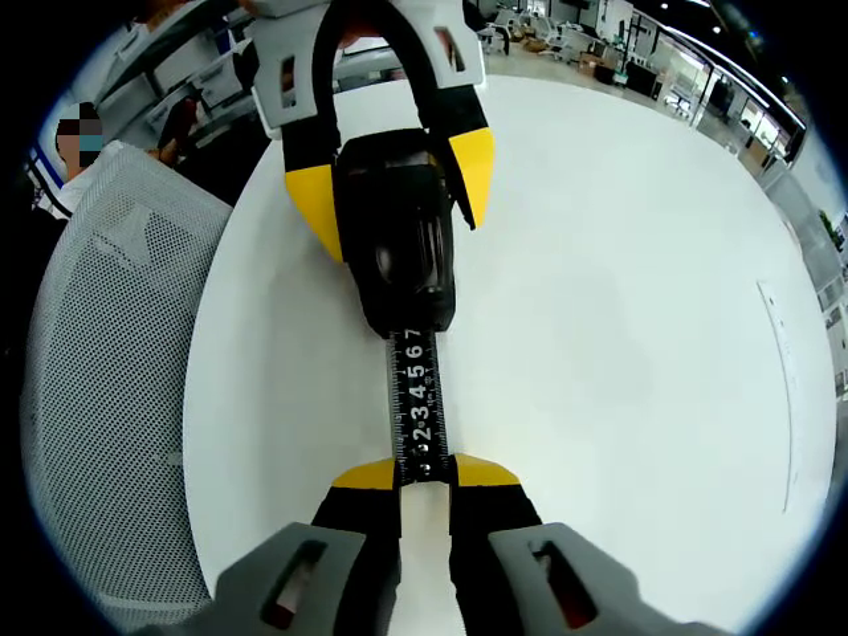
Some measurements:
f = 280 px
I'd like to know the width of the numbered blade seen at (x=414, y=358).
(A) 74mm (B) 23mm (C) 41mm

(B)

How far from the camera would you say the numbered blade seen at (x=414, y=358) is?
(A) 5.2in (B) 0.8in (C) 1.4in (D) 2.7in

(A)

